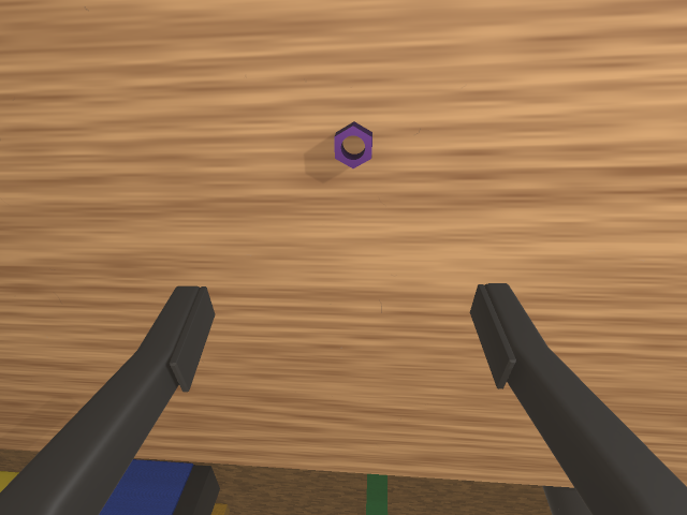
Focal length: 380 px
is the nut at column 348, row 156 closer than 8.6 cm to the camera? nope
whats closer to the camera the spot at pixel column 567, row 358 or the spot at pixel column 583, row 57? the spot at pixel column 583, row 57
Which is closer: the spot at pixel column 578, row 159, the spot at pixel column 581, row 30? the spot at pixel column 581, row 30
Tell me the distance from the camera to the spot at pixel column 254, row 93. around 20 cm
